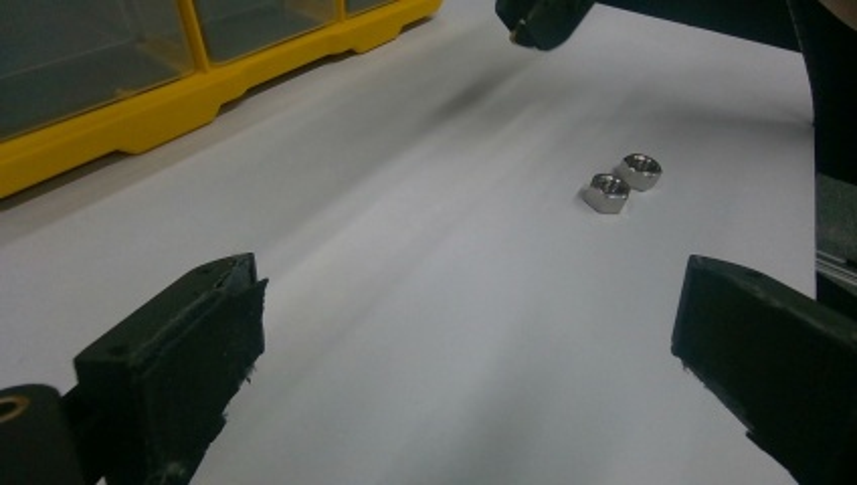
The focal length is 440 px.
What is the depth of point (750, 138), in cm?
31.8
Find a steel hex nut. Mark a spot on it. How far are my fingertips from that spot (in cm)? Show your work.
Where the fingertips would meet: pixel (466, 271), depth ≈ 11.4 cm
Steel hex nut: pixel (609, 190), depth ≈ 24.2 cm
Forward = object depth - fingertip depth = 24.2 - 11.4 = 12.8 cm
Right of the fingertips ≈ 9.0 cm
Down from the fingertips ≈ -3.6 cm
Total distance = √(forward² + right² + down²) = √(12.8² + 9.0² + (-3.6)²) = 16.1 cm
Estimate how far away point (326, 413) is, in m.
0.157
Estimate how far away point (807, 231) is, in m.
0.251
